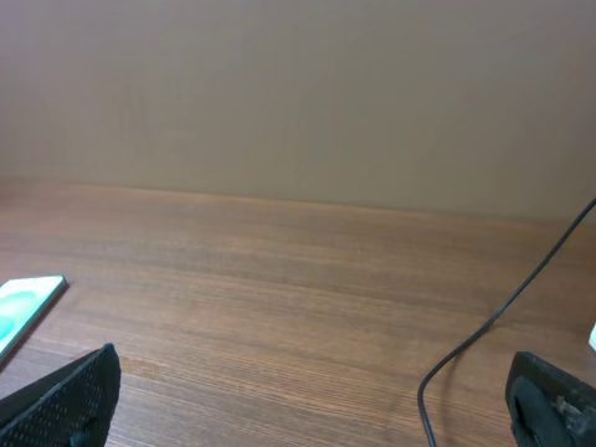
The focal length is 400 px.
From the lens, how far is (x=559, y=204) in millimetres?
545

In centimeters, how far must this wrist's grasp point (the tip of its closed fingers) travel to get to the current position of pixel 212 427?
23.5

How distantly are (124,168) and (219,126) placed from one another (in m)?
0.217

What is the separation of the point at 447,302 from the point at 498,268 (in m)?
0.097

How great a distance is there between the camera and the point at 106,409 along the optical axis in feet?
0.300

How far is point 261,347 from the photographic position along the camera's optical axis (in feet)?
1.191

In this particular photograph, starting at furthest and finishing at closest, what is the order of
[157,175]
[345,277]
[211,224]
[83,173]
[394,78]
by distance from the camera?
[83,173] > [157,175] > [211,224] > [394,78] > [345,277]

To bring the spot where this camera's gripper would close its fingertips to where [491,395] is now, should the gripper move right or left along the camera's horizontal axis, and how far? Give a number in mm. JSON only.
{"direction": "right", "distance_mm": 144}

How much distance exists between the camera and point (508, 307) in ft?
1.288

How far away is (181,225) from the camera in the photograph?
598 mm

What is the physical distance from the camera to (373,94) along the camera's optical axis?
0.556 m

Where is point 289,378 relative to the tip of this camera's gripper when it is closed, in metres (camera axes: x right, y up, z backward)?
(-0.010, -0.091, -0.234)

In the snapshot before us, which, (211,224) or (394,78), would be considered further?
(211,224)

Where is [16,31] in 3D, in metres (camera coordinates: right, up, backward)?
(-0.465, 0.318, -0.679)

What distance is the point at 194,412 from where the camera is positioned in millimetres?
303

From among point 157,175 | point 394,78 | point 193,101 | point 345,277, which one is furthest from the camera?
point 157,175

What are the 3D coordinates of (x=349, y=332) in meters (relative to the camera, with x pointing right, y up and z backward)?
(0.048, -0.101, -0.374)

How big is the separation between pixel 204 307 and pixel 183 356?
0.069m

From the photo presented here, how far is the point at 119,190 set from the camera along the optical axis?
2.425 feet

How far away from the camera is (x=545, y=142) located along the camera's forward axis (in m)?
0.516

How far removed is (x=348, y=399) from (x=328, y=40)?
449mm

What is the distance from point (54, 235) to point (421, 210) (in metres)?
0.540

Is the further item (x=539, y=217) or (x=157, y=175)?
(x=157, y=175)

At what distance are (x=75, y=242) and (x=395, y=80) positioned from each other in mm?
492

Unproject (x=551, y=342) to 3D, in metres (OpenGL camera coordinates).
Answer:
(0.226, -0.105, -0.347)

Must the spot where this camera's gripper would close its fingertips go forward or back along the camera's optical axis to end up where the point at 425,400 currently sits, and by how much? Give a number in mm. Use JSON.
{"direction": "forward", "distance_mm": 206}

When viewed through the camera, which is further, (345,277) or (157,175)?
(157,175)
